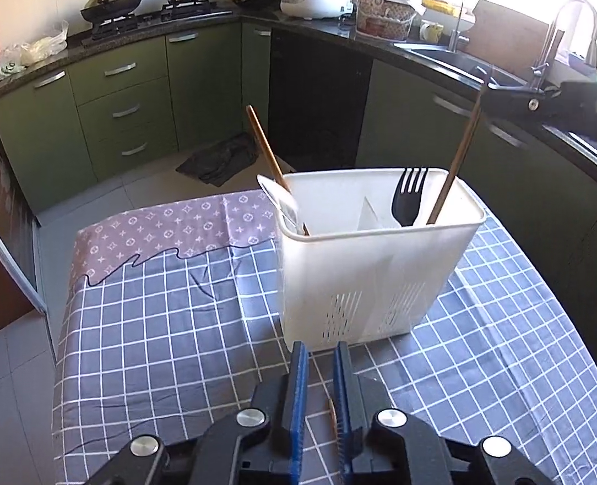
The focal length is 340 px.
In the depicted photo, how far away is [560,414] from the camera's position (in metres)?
0.247

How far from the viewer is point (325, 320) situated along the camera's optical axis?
0.261 metres

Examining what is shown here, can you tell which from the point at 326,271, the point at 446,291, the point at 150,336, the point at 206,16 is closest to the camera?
the point at 326,271

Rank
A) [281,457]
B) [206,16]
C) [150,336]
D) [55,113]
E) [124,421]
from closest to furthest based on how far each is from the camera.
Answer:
[281,457] → [124,421] → [150,336] → [55,113] → [206,16]

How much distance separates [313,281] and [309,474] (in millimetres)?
160

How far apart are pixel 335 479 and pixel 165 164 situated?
6.016 feet

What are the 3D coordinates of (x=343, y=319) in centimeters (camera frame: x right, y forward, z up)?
(3.6, 26.7, -6.2)

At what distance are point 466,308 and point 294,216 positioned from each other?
250 mm

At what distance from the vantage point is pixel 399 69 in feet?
2.947

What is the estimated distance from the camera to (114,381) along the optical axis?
270 mm

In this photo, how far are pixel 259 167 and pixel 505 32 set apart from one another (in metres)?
1.371

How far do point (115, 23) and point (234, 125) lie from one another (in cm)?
93.5

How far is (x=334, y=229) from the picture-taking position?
10.32 inches

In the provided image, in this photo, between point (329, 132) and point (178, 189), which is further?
point (178, 189)

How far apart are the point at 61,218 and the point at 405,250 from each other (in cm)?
183.2

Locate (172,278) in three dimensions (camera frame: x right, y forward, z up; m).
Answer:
(-0.142, 0.360, -0.039)

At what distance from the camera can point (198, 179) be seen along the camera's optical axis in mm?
1707

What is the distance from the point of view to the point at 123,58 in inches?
47.80

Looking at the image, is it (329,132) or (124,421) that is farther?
(329,132)

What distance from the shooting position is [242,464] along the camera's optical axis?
0.065m

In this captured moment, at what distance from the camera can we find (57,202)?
143.1 cm

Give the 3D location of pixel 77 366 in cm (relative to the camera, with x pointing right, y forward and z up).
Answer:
(-22.7, 27.5, -11.9)

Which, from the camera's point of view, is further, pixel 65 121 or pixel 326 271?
pixel 65 121
